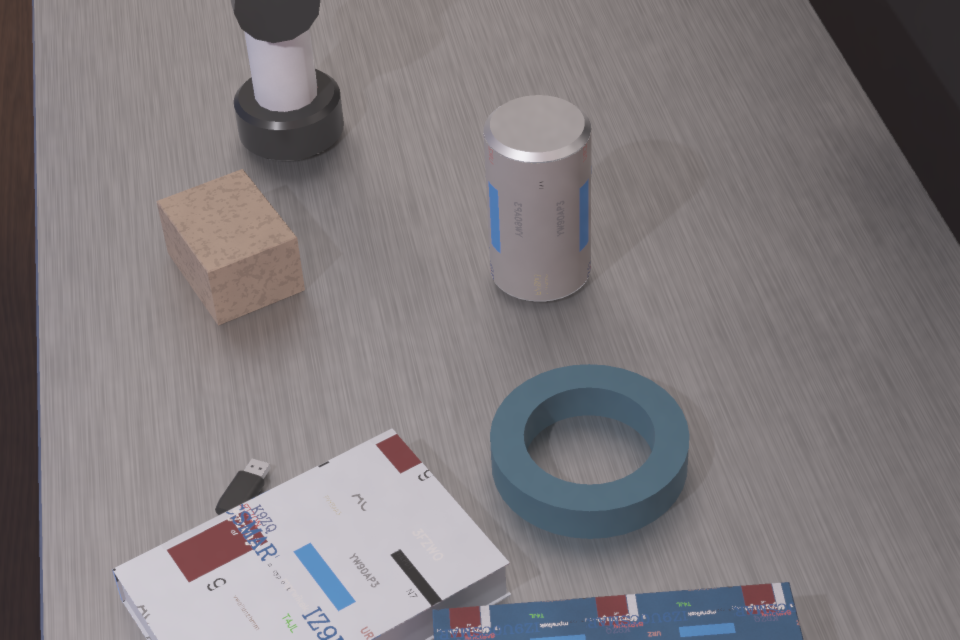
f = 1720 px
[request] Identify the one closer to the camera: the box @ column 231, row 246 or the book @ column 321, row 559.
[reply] book
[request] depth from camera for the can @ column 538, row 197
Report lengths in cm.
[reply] 105.1
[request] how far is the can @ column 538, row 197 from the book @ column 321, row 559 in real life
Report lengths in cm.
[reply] 26.5
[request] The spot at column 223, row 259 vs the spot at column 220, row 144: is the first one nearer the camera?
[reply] yes
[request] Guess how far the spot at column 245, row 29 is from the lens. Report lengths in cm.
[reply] 115.5
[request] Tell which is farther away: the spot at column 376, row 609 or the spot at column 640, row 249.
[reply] spot at column 640, row 249
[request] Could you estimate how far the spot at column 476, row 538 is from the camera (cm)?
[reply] 93.9
